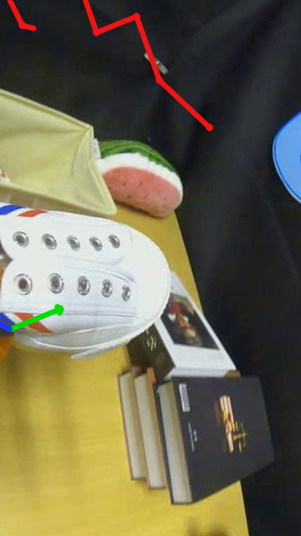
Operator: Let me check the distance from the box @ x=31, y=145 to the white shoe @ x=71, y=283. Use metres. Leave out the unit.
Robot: 0.430
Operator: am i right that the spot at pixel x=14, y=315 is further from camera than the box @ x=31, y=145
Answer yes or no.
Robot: no
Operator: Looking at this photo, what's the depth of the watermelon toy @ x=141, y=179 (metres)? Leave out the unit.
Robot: 0.695
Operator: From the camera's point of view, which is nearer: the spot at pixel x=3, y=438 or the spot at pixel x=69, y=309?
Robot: spot at pixel x=69, y=309
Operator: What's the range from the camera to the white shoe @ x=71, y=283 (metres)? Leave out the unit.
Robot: 0.149
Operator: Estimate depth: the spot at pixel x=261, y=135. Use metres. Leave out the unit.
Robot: 0.843
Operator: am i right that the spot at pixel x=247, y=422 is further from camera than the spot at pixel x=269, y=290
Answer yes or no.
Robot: no
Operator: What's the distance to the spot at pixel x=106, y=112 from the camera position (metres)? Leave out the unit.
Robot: 1.210
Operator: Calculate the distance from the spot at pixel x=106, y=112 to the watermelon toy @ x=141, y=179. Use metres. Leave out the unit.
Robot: 0.706
